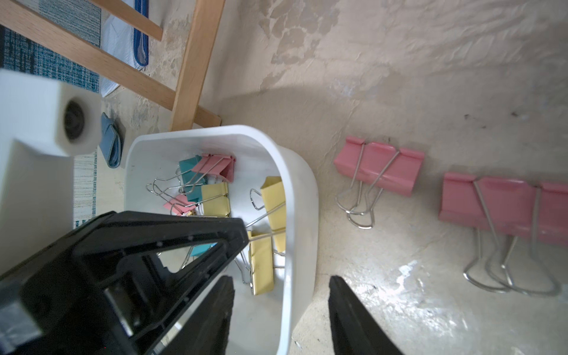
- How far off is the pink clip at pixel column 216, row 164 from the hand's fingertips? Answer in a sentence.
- The pink clip at pixel column 216, row 164 lies roughly 15.7 centimetres from the fingertips.
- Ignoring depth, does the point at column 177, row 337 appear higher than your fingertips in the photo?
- No.
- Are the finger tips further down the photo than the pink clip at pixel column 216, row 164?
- Yes.
